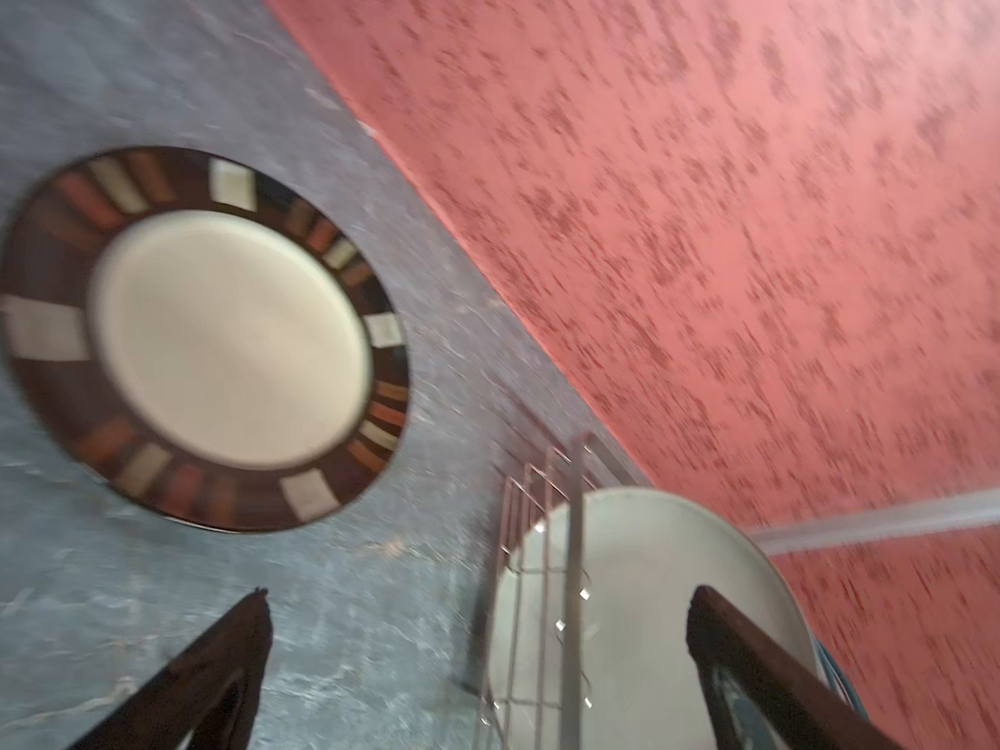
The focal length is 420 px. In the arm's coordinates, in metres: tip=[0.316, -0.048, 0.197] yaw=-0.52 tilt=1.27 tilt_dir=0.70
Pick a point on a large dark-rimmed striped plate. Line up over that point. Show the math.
Large dark-rimmed striped plate: pixel (199, 326)
Where the gripper would land: (173, 668)
Offset right in the image ≈ -0.052 m, ignoring height (the point only appears right of the landing spot because of the viewpoint)
Offset up in the image ≈ 0.149 m
Image right, in the arm's axes = (cos(yaw), sin(yaw)) = (cos(-0.52), sin(-0.52)) = (0.868, -0.497)
Image up, in the arm's axes = (-sin(yaw), cos(yaw)) = (0.497, 0.868)
Move = offset right · image right + offset up · image up = -0.052 · (0.868, -0.497) + 0.149 · (0.497, 0.868) = (0.029, 0.155) m
Target = tip + move = (0.316, -0.048) + (0.029, 0.155) = (0.345, 0.107) m
Length of the move = √(0.029² + 0.155²) = 0.158 m
Lined up to begin with (within 0.02 m)? 0.158 ≥ 0.02, so no
